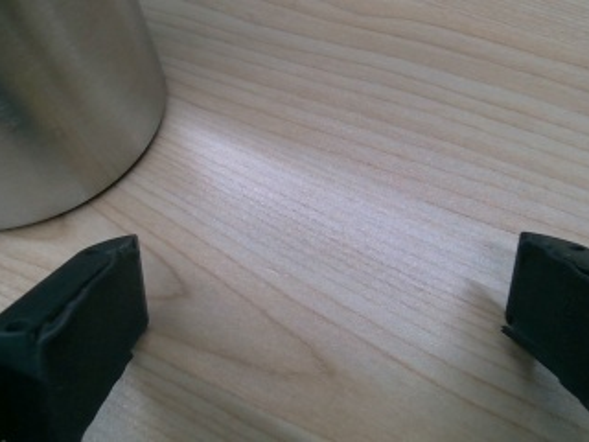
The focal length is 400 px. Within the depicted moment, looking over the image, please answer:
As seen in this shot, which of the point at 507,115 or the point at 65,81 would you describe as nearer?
the point at 65,81

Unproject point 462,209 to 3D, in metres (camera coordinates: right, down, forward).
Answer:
(0.048, -0.003, 0.114)

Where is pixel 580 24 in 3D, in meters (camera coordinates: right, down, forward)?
(0.109, -0.074, 0.152)

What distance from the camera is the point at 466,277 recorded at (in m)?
0.105

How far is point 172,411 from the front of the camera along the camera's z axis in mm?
89

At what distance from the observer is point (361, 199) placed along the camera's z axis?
0.116 metres

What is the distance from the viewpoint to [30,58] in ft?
0.263

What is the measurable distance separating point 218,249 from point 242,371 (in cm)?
3.2

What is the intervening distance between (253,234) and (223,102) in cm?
5.1

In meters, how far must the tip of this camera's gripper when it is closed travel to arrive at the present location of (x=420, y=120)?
0.054

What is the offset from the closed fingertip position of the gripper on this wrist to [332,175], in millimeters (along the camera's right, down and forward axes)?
(4, -20, 7)

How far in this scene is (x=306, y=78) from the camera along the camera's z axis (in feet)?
0.455

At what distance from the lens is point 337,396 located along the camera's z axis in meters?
0.091

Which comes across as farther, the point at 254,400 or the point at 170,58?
the point at 170,58

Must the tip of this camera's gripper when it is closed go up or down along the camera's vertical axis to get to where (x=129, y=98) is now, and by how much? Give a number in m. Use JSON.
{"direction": "up", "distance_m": 0.040}

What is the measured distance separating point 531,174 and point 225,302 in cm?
9.7

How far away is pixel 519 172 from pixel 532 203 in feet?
0.036

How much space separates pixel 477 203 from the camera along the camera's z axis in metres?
0.115

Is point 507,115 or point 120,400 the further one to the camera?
point 507,115

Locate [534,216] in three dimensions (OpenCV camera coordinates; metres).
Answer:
(0.068, -0.001, 0.113)

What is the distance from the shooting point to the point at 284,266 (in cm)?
10.6

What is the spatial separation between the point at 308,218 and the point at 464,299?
0.046m

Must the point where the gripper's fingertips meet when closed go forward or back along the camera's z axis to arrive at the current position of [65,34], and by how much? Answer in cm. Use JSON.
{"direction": "back", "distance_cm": 2.8}

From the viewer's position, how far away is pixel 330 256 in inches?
4.23
